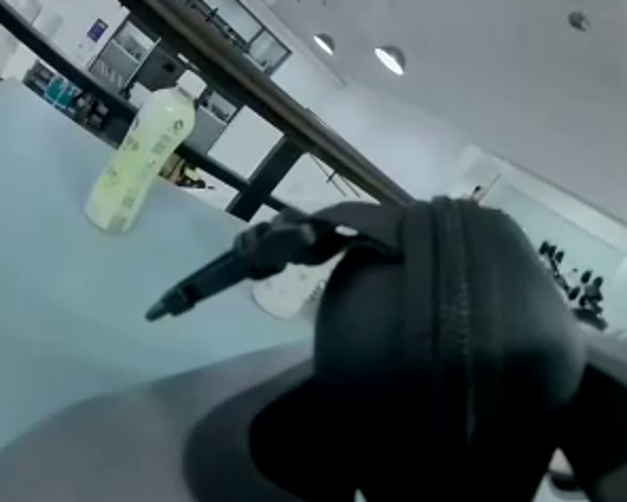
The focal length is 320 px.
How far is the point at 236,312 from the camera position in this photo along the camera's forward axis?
0.487 metres

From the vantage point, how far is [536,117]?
10.041ft

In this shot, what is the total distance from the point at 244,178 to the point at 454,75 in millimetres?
4852

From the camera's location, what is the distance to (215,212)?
68.6 cm

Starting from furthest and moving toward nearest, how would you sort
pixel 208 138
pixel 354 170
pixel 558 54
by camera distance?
pixel 208 138 > pixel 558 54 > pixel 354 170

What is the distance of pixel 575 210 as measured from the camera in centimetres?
375.2

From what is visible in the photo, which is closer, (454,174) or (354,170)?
(354,170)

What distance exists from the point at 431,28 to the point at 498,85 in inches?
57.26

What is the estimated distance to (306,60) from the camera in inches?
258.31

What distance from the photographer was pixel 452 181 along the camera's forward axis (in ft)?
14.428

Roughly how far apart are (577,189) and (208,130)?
7.295 m

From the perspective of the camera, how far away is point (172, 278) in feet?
1.493

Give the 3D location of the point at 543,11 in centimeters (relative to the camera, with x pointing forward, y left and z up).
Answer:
(214.8, -225.2, 256.4)

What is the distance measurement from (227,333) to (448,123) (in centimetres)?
468.7

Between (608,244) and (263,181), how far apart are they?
519.5 cm

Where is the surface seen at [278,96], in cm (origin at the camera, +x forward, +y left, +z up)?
(68.1, 9.4, 32.9)

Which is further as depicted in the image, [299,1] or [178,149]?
[299,1]

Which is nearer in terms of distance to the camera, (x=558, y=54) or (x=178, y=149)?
(x=178, y=149)

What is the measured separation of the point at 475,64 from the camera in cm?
387.9

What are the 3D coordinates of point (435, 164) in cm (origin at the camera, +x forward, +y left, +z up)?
(441.8, -175.8, 128.0)

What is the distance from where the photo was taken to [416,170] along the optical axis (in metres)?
4.674

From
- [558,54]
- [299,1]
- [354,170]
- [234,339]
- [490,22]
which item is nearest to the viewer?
[234,339]

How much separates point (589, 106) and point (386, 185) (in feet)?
11.954
